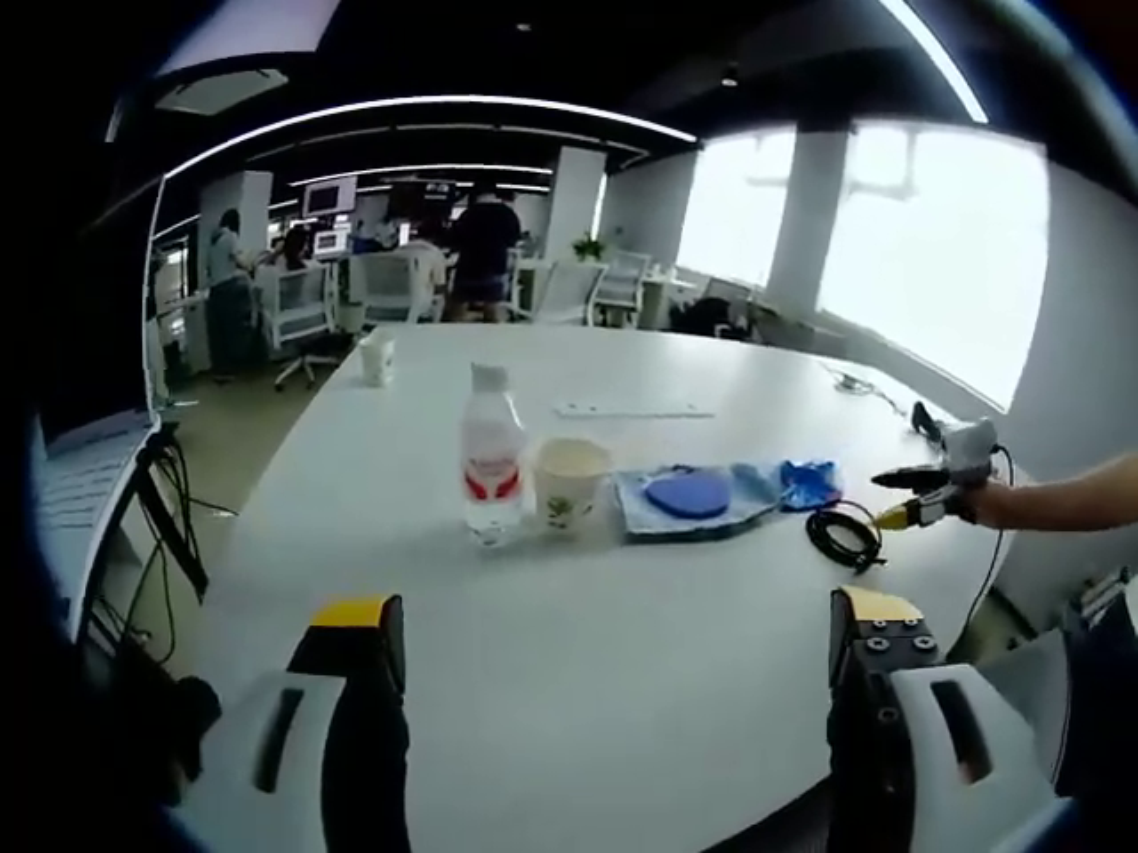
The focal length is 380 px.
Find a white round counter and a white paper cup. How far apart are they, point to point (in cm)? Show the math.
White round counter: pixel (587, 711), depth ~ 21.3 cm
White paper cup: pixel (571, 482), depth ~ 33.5 cm
Difference across the image ~ 15.4 cm
Depth difference = 33.5 - 21.3 = 12.2 cm
Total distance = sqrt(difference across the image**2 + depth difference**2) = sqrt(15.4**2 + 12.2**2) = 19.6 cm
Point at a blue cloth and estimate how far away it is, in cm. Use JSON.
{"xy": [804, 482], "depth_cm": 49.2}
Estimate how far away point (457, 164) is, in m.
4.372
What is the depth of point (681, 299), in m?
3.235
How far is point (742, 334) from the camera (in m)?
2.795
